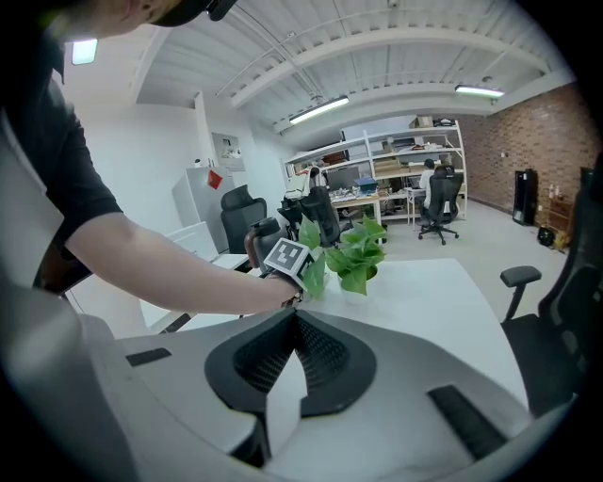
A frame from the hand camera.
Q: how far is the surface at (387, 161) from the surface at (409, 229) in real life
No need to be exact.
A: 136 centimetres
Q: From where this photo was taken, how far away is the surface at (387, 161)? No need to be exact.
A: 229 centimetres
Q: Which is farther away in this picture, the surface at (344, 307) or the surface at (217, 140)?
A: the surface at (217, 140)
Q: What depth does the camera see the surface at (409, 229) at? No need to be exact.
A: 225 centimetres
Q: Order the surface at (347, 279) and the surface at (395, 219) by distance to the camera: which is closest?
A: the surface at (347, 279)
